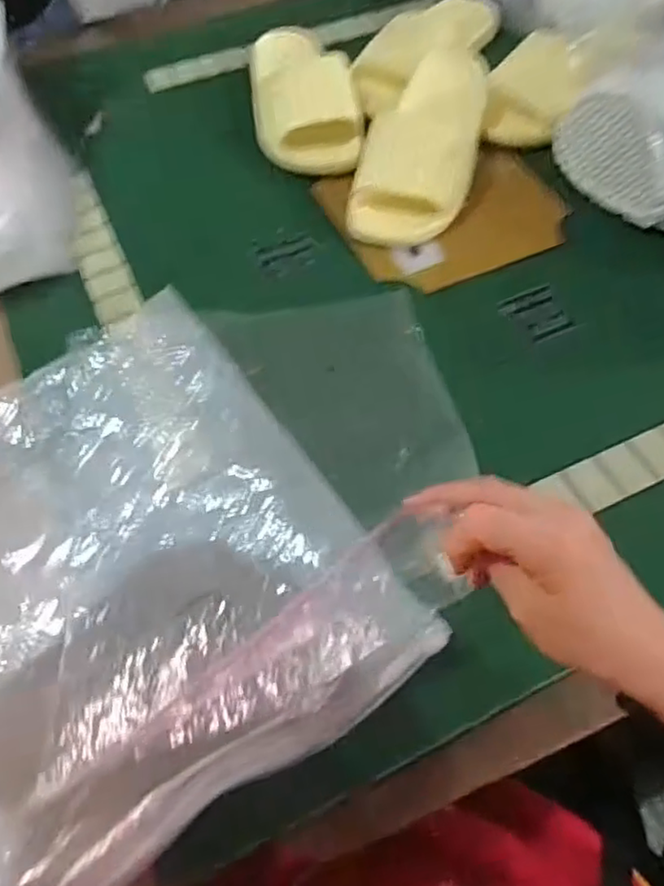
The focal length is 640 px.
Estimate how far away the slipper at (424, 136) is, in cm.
66.7
